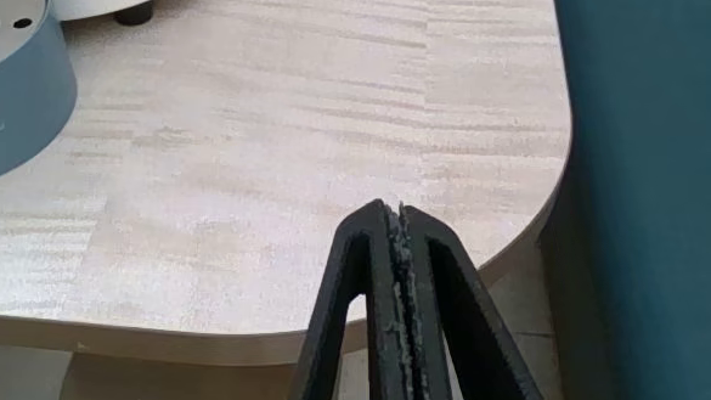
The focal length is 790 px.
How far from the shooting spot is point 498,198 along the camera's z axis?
34.1 centimetres

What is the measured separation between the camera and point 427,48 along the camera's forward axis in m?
0.418

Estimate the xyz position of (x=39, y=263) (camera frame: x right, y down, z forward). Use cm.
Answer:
(-12.6, 2.5, 30.7)

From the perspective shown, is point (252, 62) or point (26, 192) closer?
point (26, 192)

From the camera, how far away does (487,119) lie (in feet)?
1.241

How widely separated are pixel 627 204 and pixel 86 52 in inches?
21.72

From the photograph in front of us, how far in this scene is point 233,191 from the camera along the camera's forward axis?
0.339m

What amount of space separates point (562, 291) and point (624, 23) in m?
0.343

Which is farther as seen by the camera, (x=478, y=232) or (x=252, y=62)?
(x=252, y=62)

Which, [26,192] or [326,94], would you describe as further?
[326,94]

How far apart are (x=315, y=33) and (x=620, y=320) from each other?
1.412 ft

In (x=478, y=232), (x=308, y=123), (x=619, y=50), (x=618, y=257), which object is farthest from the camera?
(x=619, y=50)

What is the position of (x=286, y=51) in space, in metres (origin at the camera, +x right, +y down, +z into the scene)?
(-0.036, -0.075, 0.413)

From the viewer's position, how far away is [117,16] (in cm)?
42.5

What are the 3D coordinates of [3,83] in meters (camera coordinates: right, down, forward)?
(-0.145, -0.048, 0.322)

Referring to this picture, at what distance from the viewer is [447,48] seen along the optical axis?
0.418m

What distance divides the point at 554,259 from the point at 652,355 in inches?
11.12

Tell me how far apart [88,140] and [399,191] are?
14.4 centimetres

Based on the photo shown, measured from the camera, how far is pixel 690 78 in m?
0.918

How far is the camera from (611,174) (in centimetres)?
81.5

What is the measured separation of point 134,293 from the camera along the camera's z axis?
298 mm

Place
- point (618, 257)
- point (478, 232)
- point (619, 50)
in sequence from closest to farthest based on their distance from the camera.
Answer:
point (478, 232)
point (618, 257)
point (619, 50)

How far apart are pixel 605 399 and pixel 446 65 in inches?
16.94
